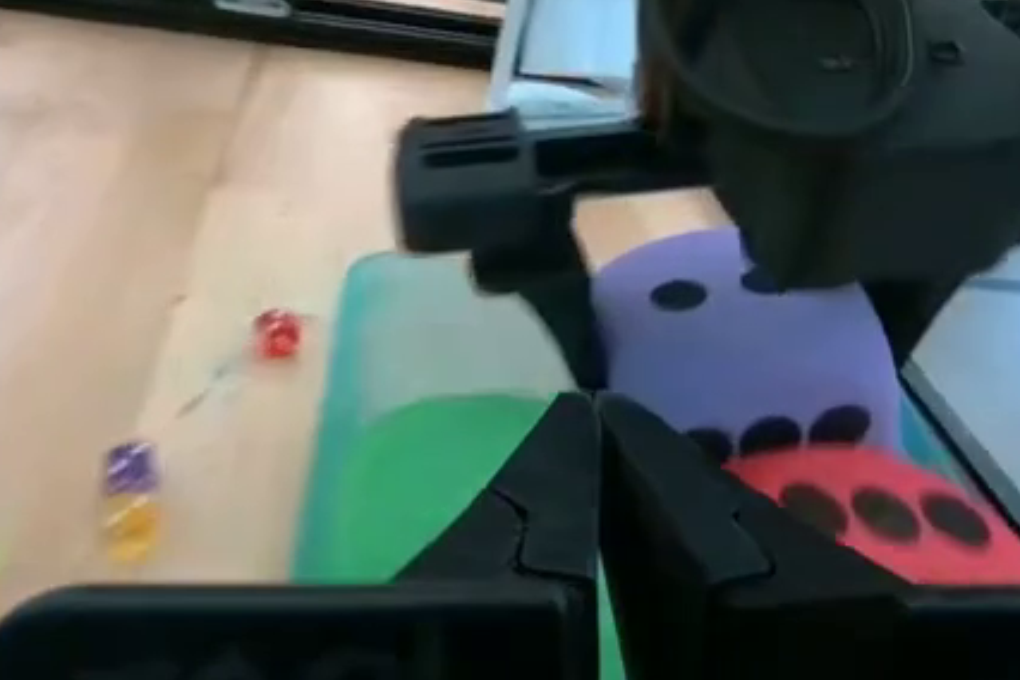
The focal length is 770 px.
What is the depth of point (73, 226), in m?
0.350
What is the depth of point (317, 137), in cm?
46.0
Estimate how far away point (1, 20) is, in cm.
50.3
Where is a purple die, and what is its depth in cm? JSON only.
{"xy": [757, 367], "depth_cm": 20.6}
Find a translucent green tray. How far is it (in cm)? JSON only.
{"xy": [417, 386], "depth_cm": 30.8}
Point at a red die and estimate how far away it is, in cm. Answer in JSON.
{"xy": [278, 324], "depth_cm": 31.5}
